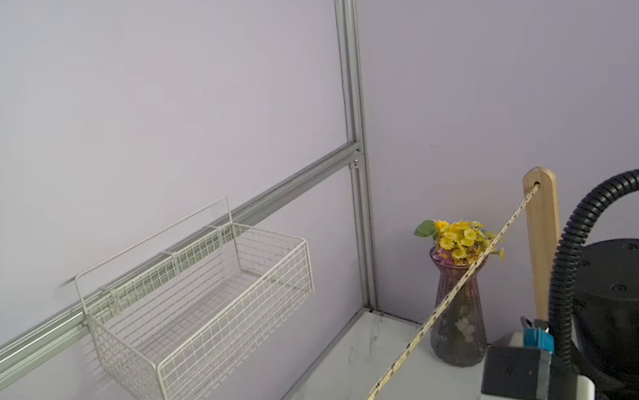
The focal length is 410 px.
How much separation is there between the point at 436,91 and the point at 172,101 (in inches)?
20.37

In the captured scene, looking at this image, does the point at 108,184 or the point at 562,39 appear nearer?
the point at 108,184

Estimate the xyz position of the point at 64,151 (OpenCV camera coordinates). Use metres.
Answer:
(-0.294, -0.053, 0.427)

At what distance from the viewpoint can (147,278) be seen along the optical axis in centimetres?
52.3

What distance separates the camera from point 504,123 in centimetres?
81.8

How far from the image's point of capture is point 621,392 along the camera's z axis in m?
0.28

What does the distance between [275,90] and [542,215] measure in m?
0.44

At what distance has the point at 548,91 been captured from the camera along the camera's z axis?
0.77 meters

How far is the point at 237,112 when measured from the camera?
2.179 ft

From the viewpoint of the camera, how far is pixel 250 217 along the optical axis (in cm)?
70.2

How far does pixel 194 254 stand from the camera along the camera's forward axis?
0.59 metres

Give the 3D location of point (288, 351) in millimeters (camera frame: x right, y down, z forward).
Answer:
(-71, 292, 846)

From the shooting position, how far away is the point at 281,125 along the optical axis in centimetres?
76.4

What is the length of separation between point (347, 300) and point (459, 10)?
0.61 m

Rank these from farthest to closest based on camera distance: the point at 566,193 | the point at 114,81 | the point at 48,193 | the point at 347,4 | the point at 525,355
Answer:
1. the point at 347,4
2. the point at 566,193
3. the point at 114,81
4. the point at 48,193
5. the point at 525,355

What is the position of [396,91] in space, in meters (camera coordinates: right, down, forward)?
(0.142, -0.205, 0.889)

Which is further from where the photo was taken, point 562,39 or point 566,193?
point 566,193

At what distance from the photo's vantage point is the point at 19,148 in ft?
1.27

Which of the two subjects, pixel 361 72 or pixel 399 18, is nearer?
pixel 399 18

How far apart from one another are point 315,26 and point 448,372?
69.5 centimetres

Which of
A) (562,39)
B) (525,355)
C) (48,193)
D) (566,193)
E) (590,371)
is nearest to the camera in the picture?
(525,355)

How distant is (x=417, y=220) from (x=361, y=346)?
29.4 centimetres

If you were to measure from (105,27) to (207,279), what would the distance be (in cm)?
36.3
